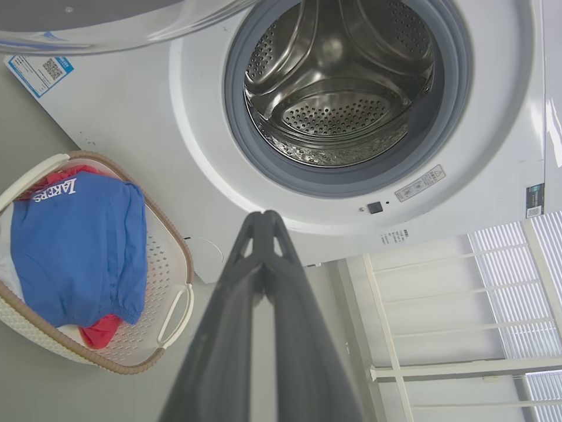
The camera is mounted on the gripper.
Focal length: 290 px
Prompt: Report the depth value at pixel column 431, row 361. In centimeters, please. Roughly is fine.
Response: Approximately 180 cm.

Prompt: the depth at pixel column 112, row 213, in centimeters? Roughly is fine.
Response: Looks like 42 cm.

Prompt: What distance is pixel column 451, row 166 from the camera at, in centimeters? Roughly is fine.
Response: I'd say 46 cm.

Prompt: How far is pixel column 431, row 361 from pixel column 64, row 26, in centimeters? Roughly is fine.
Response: Approximately 221 cm.

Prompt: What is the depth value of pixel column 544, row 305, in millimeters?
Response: The camera is 1462 mm from pixel column 544, row 305.

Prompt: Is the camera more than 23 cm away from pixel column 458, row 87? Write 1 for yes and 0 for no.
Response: 1

